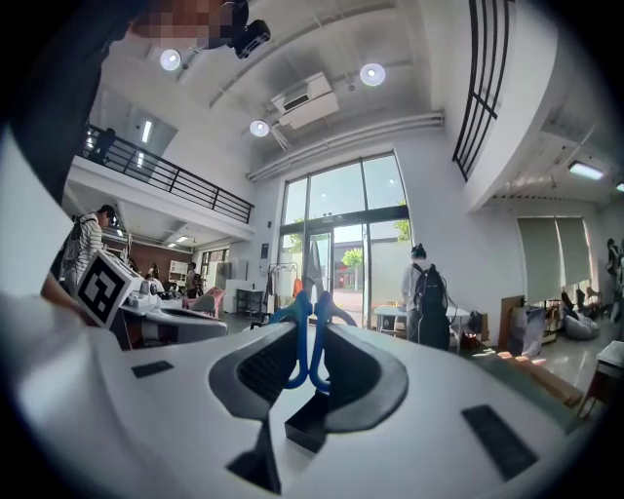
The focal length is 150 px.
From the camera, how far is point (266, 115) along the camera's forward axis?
3153 millimetres

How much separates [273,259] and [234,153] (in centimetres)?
355.7

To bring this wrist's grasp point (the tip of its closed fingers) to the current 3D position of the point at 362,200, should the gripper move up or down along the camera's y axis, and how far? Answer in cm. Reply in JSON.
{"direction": "up", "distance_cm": 120.8}

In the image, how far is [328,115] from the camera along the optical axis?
10.542ft

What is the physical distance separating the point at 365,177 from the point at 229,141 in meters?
4.176

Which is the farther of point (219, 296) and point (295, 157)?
point (295, 157)

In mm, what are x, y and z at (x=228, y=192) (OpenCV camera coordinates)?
(-2416, -1631, 3706)

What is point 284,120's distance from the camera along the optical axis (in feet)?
9.826

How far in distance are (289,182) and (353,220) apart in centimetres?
248.8

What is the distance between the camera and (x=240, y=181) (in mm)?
4047

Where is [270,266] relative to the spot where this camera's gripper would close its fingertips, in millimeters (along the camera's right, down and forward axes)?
(-1085, 384, 3550)

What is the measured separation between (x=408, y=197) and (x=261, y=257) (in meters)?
3.749

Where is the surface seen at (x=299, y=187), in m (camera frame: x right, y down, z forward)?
(-0.402, -1.851, 4.182)

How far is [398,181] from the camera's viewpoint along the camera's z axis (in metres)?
2.924

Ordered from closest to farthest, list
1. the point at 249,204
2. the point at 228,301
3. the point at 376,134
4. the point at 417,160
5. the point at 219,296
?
the point at 219,296 < the point at 417,160 < the point at 376,134 < the point at 228,301 < the point at 249,204

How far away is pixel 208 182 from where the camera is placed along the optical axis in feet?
10.522

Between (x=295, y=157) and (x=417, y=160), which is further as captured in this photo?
(x=295, y=157)

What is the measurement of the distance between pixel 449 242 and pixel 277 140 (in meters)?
4.961

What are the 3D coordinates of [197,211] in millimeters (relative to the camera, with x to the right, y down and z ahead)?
(-2755, -894, 2912)

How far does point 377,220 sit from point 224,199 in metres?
4.041

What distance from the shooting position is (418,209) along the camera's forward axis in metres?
2.427

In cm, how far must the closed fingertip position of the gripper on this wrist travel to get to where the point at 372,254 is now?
314.2

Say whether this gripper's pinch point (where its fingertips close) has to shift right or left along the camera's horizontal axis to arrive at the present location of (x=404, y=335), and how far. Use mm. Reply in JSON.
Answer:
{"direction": "right", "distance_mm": 1256}

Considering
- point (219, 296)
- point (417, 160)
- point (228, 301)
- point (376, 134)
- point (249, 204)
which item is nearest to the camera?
point (219, 296)

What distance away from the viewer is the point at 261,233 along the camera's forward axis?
3.996 metres

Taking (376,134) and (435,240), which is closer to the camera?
(435,240)

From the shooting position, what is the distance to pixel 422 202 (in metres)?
2.401
